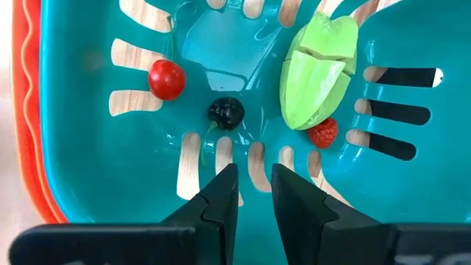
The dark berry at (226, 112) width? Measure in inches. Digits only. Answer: 1.0
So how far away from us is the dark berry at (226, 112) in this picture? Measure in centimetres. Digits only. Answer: 16.2
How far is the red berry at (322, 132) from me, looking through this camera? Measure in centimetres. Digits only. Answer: 18.1
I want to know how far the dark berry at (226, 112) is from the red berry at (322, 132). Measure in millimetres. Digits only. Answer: 76
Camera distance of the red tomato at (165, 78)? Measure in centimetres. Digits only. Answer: 15.0
